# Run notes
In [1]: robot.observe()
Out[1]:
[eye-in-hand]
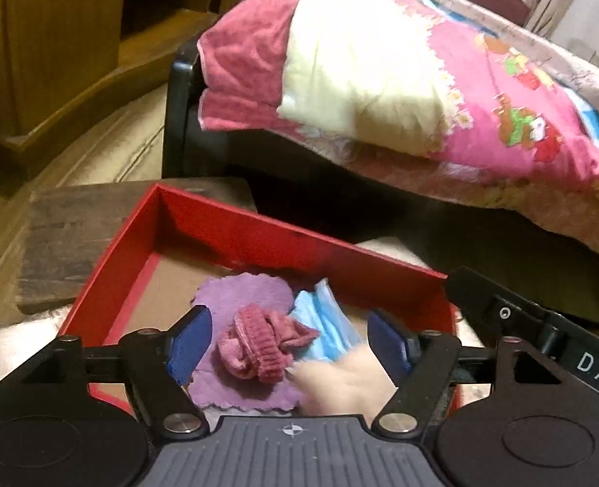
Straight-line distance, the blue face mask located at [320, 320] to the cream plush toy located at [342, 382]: nine centimetres.
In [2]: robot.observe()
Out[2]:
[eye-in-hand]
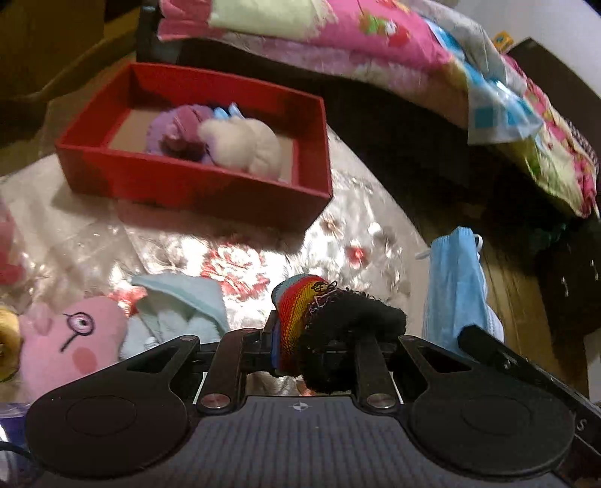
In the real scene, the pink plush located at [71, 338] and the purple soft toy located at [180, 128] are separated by twenty-three centimetres, point to point.
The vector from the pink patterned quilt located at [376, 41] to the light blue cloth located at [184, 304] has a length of forty-nine centimetres.
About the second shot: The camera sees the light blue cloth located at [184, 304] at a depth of nineteen centimetres.
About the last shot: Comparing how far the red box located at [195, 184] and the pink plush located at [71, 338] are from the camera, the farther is the red box.
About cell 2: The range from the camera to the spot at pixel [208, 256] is twenty-six centimetres.
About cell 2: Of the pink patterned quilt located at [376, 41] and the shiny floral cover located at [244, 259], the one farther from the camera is the pink patterned quilt.
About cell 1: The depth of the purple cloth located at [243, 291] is thirty centimetres.
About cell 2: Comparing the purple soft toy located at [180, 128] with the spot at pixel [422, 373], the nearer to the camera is the spot at pixel [422, 373].
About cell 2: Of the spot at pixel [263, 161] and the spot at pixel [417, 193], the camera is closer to the spot at pixel [263, 161].
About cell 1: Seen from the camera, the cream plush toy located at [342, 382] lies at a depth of twenty-one centimetres.
